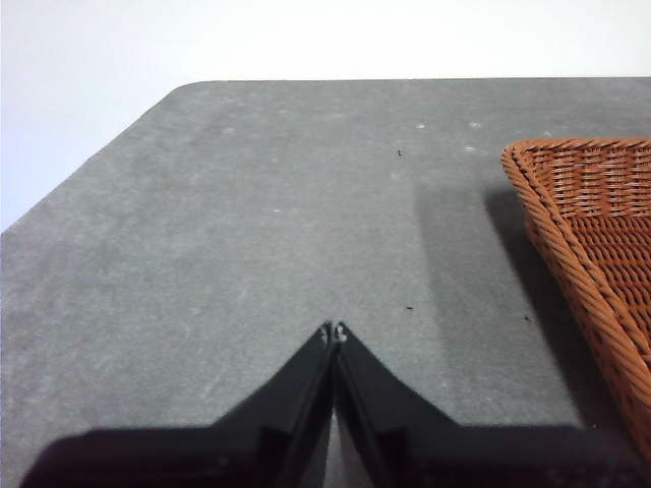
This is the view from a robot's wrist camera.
> What's the 3D distance the point at (x=120, y=338) to the point at (x=431, y=414)? [cm] Format: JSON
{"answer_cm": 25.6}
> What depth would a depth sensor at the camera report for the point at (x=613, y=280)? [cm] Format: JSON
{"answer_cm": 30.8}
> Depth ordering question: the point at (x=467, y=45) in front of the point at (x=238, y=128) relative to the camera? Format: JSON
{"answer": false}
> Depth reading at the point at (x=120, y=338)? [cm] Format: JSON
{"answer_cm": 28.9}
> Please compare the point at (x=352, y=341) and the point at (x=192, y=386) and say which is nearer to the camera. Format: JSON
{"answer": "point at (x=352, y=341)"}
